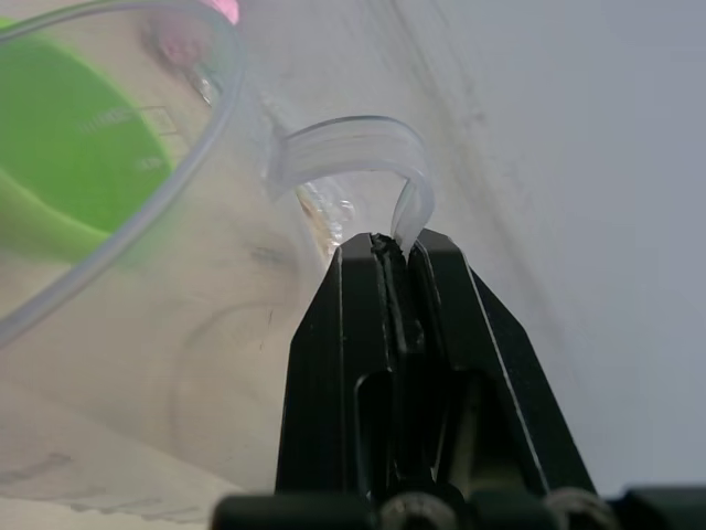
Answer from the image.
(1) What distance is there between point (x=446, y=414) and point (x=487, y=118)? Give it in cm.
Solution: About 61.7 cm
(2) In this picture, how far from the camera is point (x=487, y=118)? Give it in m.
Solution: About 0.608 m
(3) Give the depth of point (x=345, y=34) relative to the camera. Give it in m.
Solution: About 0.581 m
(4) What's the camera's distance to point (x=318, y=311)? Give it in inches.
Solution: About 2.6 in
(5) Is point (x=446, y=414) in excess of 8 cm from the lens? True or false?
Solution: False
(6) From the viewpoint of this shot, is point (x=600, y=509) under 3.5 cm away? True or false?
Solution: False
